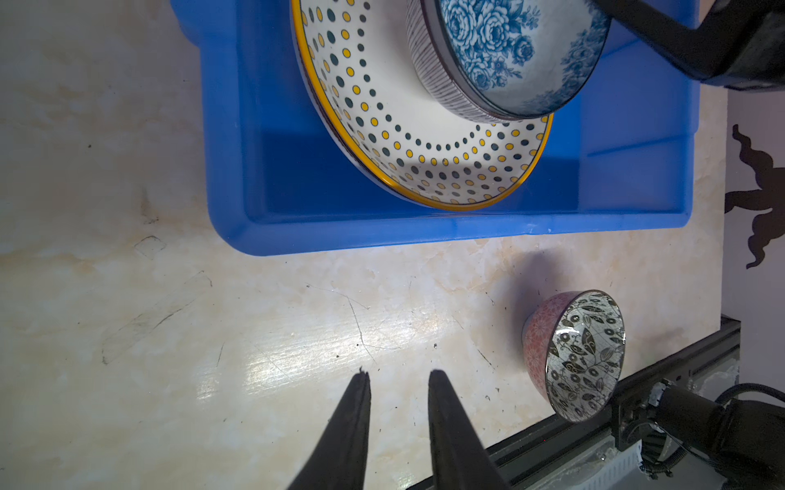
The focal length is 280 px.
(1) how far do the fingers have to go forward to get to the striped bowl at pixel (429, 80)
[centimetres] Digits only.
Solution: 12
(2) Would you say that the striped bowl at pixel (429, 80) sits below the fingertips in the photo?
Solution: no
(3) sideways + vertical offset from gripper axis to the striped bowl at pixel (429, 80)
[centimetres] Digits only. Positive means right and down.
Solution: 2, -9
